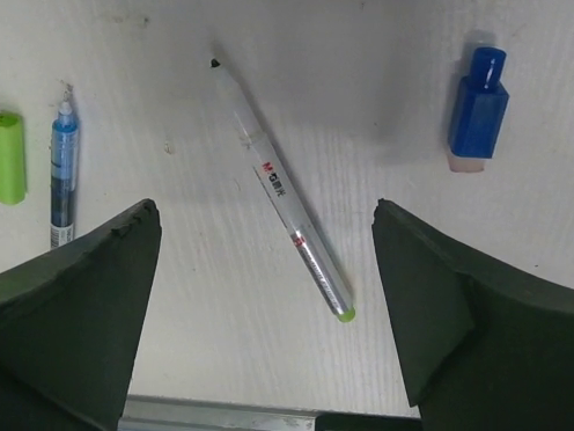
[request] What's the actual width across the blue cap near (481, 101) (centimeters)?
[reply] It's about 1.4 centimeters across.
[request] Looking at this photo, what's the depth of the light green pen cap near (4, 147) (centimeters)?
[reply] About 17.4 centimeters.
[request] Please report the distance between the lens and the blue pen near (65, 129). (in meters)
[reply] The depth is 0.168 meters.
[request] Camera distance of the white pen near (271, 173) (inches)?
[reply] About 6.6 inches from the camera.
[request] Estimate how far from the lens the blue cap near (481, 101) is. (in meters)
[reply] The camera is 0.132 meters from the blue cap near (481, 101).
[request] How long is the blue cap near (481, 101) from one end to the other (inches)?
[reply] 1.3 inches.
